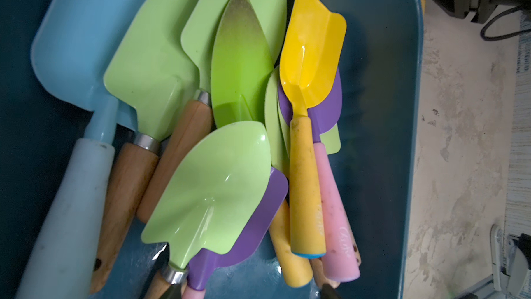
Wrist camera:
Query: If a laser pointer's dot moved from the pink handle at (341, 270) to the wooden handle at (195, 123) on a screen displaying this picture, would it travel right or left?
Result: left
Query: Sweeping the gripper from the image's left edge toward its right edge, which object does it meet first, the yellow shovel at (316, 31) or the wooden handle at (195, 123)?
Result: the wooden handle
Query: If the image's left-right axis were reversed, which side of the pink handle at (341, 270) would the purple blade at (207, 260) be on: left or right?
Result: right
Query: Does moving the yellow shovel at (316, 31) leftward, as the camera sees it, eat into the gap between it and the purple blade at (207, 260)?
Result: yes
